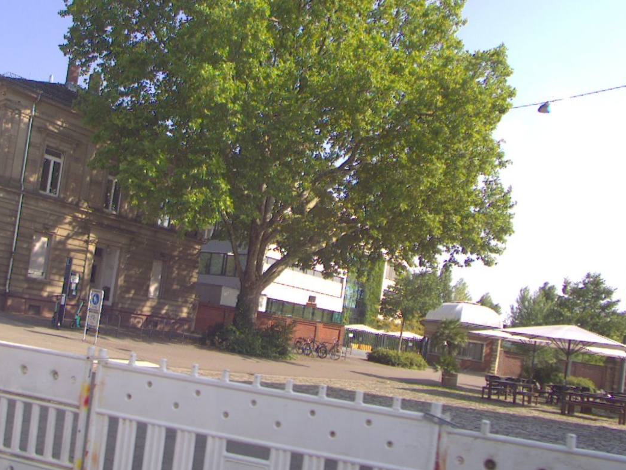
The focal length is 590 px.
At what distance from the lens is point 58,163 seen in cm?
2752

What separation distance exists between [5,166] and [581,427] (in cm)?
2366

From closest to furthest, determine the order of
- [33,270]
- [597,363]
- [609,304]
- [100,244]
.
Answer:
[33,270]
[100,244]
[609,304]
[597,363]

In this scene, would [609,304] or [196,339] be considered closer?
[196,339]

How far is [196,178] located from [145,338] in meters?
8.63

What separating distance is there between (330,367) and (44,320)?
13361 millimetres

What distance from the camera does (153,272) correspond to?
105ft

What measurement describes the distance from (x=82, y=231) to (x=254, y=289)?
8961 mm

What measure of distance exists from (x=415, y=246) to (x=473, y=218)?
3843 mm

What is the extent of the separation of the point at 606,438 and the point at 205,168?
13.4 metres

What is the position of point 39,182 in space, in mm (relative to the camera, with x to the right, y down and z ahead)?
(-12704, -2413, 26449)

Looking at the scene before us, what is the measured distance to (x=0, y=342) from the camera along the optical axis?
49.3ft

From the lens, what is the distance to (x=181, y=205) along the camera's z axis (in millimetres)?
20600

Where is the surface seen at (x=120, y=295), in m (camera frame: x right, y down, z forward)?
(-10.07, 2.99, 29.93)

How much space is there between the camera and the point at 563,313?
44.1 meters

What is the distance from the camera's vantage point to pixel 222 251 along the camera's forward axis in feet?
209

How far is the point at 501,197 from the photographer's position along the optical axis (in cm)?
2910

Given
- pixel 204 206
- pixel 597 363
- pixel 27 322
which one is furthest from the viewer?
pixel 597 363

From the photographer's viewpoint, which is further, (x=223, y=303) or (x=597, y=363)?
(x=597, y=363)

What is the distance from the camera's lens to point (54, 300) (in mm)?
26698

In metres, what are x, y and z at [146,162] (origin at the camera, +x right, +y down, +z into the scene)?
(-6.27, -2.66, 22.06)

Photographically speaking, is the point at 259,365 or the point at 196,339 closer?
the point at 259,365

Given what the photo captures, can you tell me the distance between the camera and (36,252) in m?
26.5
